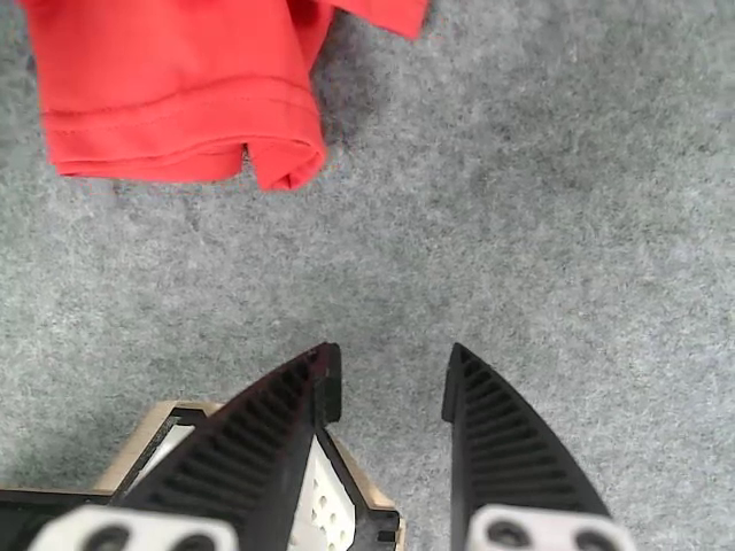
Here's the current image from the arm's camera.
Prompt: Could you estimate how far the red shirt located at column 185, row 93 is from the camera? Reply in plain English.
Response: About 16.0 centimeters from the camera.

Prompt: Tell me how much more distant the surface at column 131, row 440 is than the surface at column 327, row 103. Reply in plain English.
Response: The surface at column 131, row 440 is 4.0 centimeters farther back.

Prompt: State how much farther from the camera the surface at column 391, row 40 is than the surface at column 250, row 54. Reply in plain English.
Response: The gap is 3.8 centimeters.

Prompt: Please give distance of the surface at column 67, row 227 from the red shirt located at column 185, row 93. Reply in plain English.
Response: I'd say 9.1 centimeters.

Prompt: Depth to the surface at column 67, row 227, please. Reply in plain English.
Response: Roughly 21.1 centimeters from the viewpoint.

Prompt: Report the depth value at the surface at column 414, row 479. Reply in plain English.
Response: It's about 25.6 centimeters away.

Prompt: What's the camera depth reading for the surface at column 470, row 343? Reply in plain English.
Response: I'd estimate 23.6 centimeters.

